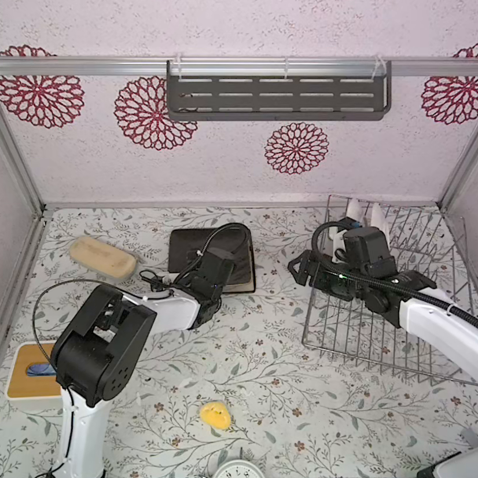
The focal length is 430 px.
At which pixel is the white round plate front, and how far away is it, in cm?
(355, 206), 100.8 cm
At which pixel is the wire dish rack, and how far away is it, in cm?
(436, 245), 115.0 cm
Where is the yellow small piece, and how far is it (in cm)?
(216, 414), 84.0 cm
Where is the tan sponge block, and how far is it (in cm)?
(92, 253), 107.6 cm
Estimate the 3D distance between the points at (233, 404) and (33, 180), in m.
0.813
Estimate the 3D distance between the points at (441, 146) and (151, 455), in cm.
102.5
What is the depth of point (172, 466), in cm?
80.9
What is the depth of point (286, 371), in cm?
92.5
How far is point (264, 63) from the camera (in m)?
0.932
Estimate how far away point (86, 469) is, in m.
0.630
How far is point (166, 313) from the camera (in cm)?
64.8
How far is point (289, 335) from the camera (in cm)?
98.1
